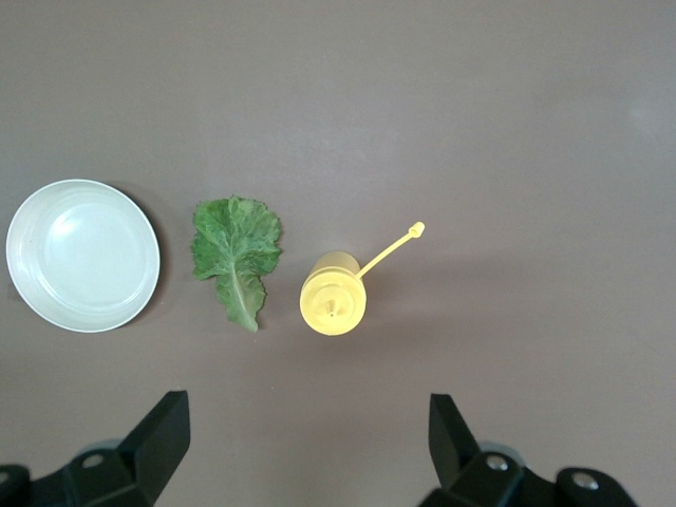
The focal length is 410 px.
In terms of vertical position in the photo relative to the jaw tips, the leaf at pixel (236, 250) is further up.
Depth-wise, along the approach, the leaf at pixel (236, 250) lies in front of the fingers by 0.366 m.
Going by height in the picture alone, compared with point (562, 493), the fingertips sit higher.
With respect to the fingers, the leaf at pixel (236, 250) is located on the left.
